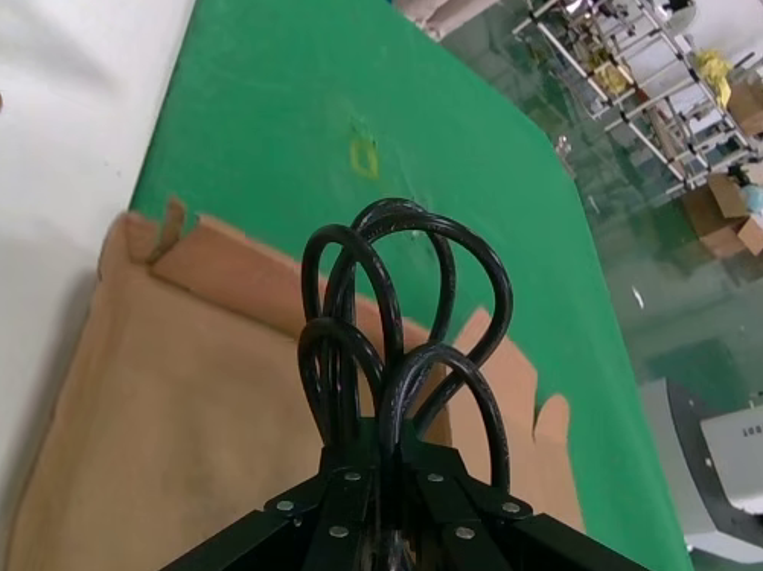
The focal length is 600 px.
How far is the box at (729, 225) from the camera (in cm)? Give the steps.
Physical size ≈ 69.2 cm
Opposite edges: (696, 188), (754, 253)
Size in the image = √((754 − 696)² + (253 − 188)²) = 87 px
Depth = focal length × physical size ÷ size in the image = 600 × 69.2 ÷ 87 = 477.2 cm
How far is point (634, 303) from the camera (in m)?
3.178
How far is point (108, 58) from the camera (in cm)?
37.7
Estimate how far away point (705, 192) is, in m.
4.923
